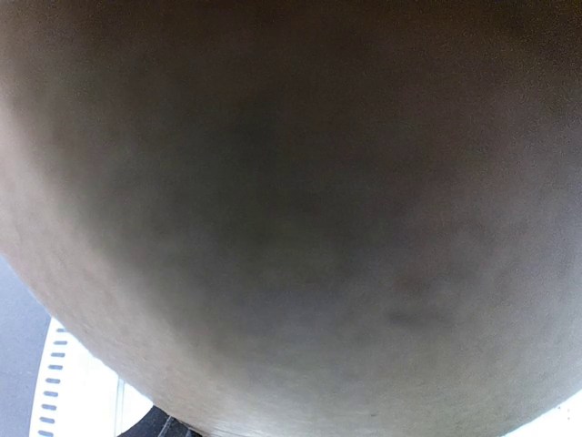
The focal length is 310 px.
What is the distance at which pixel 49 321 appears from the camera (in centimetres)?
20.3

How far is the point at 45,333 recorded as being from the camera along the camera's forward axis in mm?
194

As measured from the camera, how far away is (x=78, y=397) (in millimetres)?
160

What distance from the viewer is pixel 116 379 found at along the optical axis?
17.3cm
